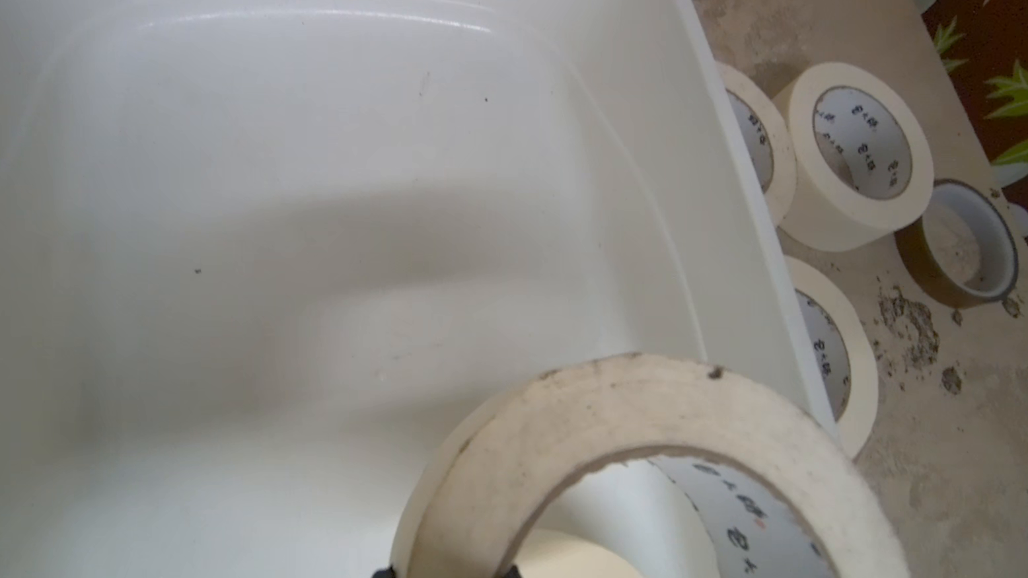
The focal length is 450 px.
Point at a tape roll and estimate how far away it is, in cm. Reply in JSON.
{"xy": [866, 172], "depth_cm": 33.0}
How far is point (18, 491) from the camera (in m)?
0.174
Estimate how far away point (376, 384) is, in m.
0.232
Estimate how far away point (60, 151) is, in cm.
21.9
